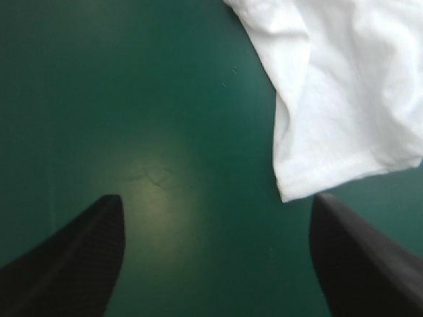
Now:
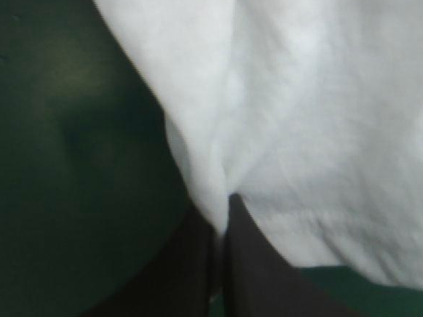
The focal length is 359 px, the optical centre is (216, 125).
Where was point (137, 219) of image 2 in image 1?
[264, 156]
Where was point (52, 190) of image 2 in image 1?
[230, 141]
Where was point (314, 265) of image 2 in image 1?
[347, 183]
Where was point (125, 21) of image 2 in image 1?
[271, 71]
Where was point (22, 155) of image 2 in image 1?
[221, 124]
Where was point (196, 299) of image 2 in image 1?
on the gripper
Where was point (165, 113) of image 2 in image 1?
[282, 104]
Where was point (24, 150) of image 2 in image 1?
[223, 122]
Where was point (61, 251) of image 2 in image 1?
[227, 173]
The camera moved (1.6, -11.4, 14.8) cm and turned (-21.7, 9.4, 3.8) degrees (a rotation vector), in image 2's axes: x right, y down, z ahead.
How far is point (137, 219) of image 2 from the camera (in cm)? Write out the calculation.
Same point in image 1: (264, 156)
Lens distortion: small
Without the rotation = (264, 156) rotated by (21.7, -9.4, -3.8) degrees = (202, 16)
Parallax in y = 16 − 219 = -203 px
Pixels from centre = 16 − 125 = -109 px
Depth = (focal length × move down − pixels from centre × move ahead) / parallax = (359 × (-11.4) − (-109) × 14.8) / (-203) = (-4092.6 − (-1613.2)) / (-203) = -2479.4 / (-203) = 12.2 cm
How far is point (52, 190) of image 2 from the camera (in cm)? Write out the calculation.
Same point in image 1: (230, 141)
Lens distortion: small
Without the rotation = (230, 141) rotated by (21.7, -9.4, -3.8) degrees = (166, 1)
Parallax in y = 1 − 190 = -189 px
Pixels from centre = 1 − 125 = -124 px
Depth = (focal length × move down − pixels from centre × move ahead) / parallax = (359 × (-11.4) − (-124) × 14.8) / (-189) = (-4092.6 − (-1835.2)) / (-189) = -2257.4 / (-189) = 11.9 cm
